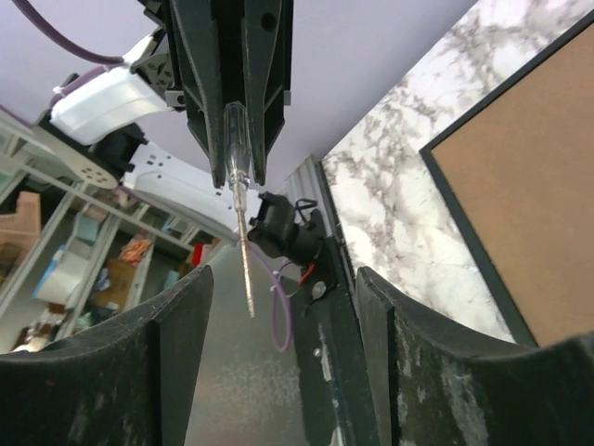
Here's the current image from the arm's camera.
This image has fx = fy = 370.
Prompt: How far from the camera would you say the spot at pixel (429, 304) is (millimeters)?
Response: About 433 mm.

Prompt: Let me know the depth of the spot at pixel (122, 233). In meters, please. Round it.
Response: About 2.72 m.

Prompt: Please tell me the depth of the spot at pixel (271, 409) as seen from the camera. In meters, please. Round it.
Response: About 0.56 m.

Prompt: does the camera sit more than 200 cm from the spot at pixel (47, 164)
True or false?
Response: True.

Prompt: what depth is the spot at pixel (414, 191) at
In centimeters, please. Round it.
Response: About 54 cm.

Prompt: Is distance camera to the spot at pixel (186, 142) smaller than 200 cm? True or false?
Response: True.

